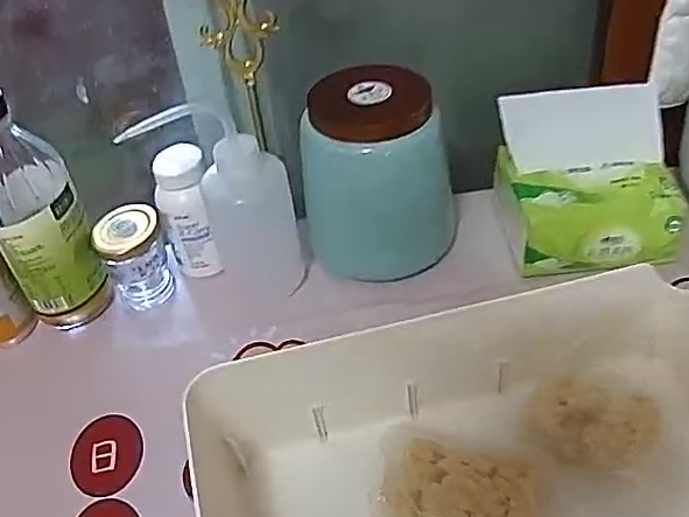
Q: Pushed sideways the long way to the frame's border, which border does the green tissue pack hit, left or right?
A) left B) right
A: A
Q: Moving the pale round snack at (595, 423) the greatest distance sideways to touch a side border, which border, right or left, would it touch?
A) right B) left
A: B
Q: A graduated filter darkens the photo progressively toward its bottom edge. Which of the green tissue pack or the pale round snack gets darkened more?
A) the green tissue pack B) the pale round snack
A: B
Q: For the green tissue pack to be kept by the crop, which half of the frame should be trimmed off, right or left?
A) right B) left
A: B
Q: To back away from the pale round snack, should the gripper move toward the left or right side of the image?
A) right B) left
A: B
